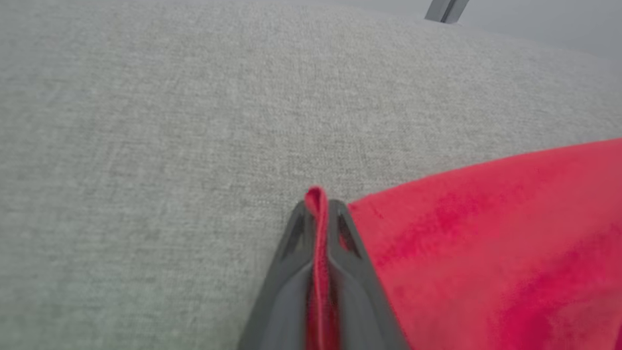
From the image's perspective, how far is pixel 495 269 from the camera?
94mm

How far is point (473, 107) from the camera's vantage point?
0.156m

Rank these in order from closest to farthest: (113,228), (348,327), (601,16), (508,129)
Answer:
(348,327) → (113,228) → (508,129) → (601,16)

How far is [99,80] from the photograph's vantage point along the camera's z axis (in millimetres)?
130

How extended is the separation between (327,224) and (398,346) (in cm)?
3.9

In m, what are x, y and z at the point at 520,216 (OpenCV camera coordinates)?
(0.074, 0.015, 0.110)

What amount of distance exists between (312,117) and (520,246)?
8.8cm

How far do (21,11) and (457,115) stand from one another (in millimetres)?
212

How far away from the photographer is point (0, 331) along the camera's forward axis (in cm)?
7.2

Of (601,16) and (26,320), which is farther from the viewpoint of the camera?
(601,16)

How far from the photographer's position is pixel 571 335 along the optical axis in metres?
0.082

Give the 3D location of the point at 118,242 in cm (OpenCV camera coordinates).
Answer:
(-5.2, 1.8, 8.9)

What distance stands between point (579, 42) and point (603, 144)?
0.555 metres

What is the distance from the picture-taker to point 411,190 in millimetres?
112

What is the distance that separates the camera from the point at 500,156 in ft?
0.440

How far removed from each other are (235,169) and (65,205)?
4.8 centimetres

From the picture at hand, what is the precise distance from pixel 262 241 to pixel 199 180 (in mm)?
30

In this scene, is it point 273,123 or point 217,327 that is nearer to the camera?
point 217,327

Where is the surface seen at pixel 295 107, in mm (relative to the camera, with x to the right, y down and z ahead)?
(-6, -28, 136)

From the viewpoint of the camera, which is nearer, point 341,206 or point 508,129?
point 341,206

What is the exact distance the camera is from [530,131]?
15.0 centimetres

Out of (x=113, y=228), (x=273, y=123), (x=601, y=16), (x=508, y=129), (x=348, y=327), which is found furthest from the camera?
(x=601, y=16)

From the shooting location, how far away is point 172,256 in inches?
3.49
